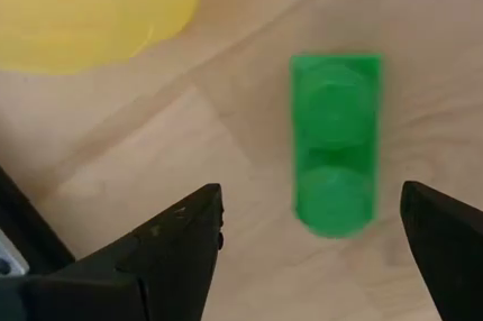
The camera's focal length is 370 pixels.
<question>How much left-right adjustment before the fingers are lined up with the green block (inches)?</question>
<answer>It comes to 0.3 in to the right.</answer>
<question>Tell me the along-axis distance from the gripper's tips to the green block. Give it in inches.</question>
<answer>0.4 in ahead.</answer>
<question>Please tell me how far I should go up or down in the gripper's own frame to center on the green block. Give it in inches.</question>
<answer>Target offset 0.6 in up.</answer>
